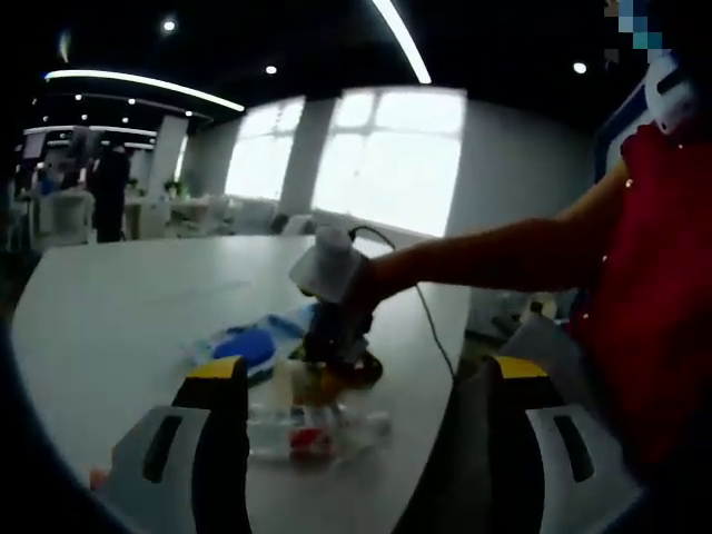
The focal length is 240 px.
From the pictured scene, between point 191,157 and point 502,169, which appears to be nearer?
point 502,169

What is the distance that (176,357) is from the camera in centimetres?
25.0

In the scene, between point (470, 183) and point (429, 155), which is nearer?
point (470, 183)

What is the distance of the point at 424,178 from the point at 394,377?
2428 mm

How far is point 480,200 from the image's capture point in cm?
215.9

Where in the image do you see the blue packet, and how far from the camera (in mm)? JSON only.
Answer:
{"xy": [249, 345], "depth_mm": 332}

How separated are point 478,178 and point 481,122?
0.670 meters

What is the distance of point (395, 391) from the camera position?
1.075 ft

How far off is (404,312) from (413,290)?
23.6cm

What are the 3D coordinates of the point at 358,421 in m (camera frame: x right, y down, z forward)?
(-0.007, 0.184, 0.226)

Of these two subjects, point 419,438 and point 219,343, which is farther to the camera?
point 219,343

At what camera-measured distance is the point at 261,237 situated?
1303 mm

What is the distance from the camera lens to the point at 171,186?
2.312 meters

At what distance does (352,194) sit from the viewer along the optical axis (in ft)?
9.362

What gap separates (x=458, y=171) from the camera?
2219mm

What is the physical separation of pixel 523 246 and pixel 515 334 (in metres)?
0.169

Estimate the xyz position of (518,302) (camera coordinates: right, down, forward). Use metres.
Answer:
(1.308, 0.347, 1.680)

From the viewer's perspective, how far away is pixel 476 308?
6.293 ft
